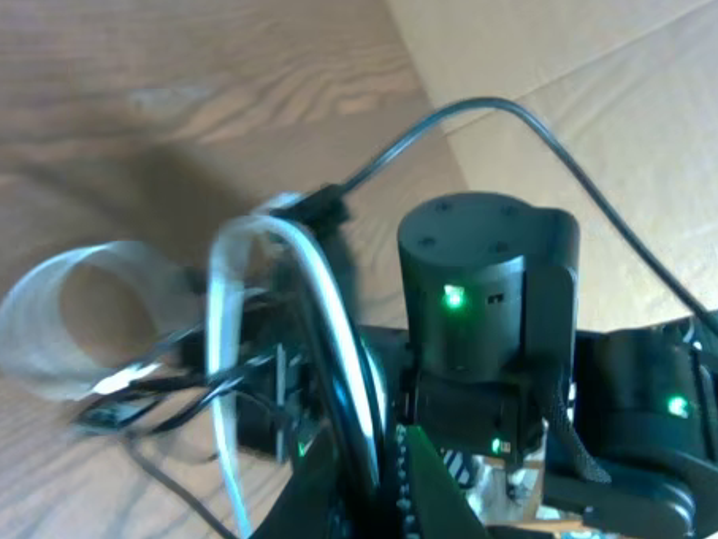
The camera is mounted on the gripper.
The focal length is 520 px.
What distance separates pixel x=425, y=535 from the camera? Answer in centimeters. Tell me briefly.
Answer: That's 6.0 cm.
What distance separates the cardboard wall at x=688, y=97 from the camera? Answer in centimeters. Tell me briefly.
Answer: That's 67.6 cm.
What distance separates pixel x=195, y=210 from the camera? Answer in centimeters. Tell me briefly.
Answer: That's 41.9 cm.
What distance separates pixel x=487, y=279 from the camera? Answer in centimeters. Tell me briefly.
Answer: That's 17.8 cm.
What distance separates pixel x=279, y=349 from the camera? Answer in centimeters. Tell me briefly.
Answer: That's 23.6 cm.
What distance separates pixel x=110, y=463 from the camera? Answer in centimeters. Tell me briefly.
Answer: That's 31.5 cm.
